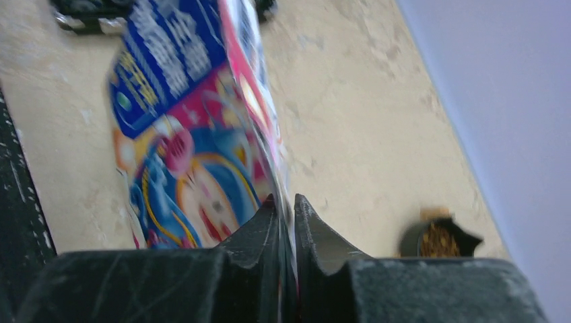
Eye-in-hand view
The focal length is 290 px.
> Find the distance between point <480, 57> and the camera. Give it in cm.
57.0
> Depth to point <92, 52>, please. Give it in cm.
37.7
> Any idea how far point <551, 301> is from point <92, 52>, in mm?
923
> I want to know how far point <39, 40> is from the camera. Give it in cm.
35.7
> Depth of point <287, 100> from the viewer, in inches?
18.8
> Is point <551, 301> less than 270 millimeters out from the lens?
no
